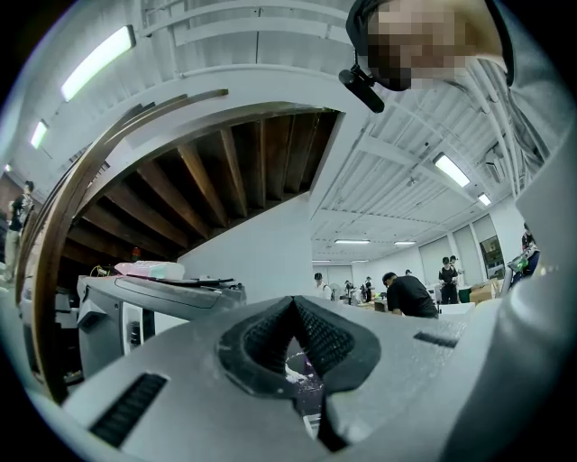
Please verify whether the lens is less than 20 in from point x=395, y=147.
no
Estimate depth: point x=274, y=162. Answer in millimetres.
about 1309 mm
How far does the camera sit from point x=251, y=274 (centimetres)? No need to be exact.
about 158 cm
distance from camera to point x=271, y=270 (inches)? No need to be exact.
about 65 in
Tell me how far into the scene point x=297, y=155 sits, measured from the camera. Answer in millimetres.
about 1394 mm
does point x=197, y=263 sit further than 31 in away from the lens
yes
